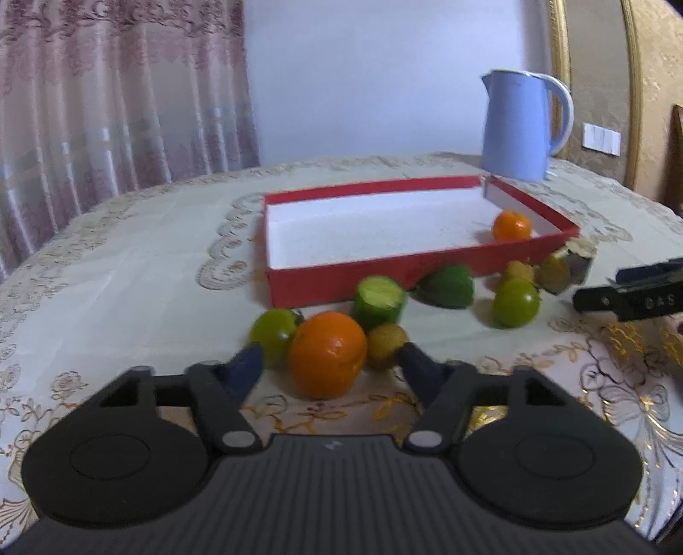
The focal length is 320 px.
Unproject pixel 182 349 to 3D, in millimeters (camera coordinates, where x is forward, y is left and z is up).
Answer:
(194, 102, -53)

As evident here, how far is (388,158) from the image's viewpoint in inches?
27.11

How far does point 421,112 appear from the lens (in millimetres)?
1082

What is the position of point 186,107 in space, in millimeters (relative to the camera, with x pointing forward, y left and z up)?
(934, 524, 580)

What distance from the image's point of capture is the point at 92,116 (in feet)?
1.980

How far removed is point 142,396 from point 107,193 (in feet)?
2.947

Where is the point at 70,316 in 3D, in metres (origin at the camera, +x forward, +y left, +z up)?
(0.226, 0.253, -0.044)

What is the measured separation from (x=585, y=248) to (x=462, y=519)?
296mm

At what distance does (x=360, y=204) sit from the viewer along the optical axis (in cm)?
38.7

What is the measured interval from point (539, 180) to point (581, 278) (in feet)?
1.409

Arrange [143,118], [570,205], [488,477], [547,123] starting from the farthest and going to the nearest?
[143,118] → [547,123] → [570,205] → [488,477]

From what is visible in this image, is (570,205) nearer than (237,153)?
Yes

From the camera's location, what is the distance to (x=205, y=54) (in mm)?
957

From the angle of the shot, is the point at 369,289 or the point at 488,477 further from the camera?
the point at 369,289

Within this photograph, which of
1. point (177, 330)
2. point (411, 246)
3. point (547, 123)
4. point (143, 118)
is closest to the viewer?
point (177, 330)

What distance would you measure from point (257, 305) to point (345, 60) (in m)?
1.169

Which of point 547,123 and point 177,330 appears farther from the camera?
point 547,123

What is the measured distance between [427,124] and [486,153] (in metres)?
0.606

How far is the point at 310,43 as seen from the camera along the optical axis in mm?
1034

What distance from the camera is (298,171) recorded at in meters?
0.598

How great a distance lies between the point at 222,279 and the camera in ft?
0.896

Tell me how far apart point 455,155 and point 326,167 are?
0.340m

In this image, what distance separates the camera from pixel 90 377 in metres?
0.164
